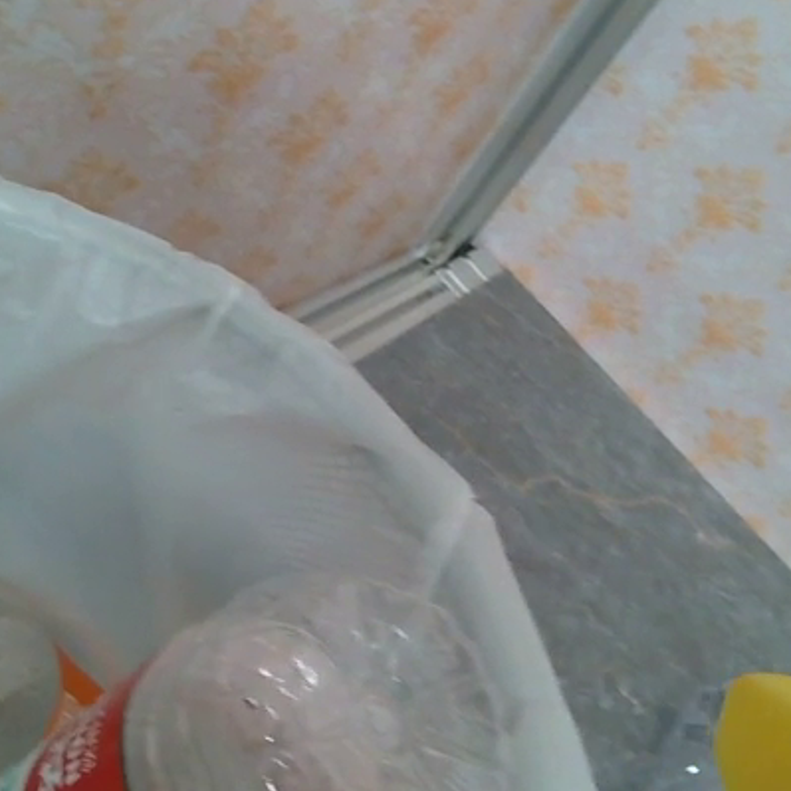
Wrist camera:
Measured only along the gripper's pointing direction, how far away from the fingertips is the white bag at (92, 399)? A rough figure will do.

About 0.11 meters.

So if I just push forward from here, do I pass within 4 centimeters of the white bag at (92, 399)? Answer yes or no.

No.

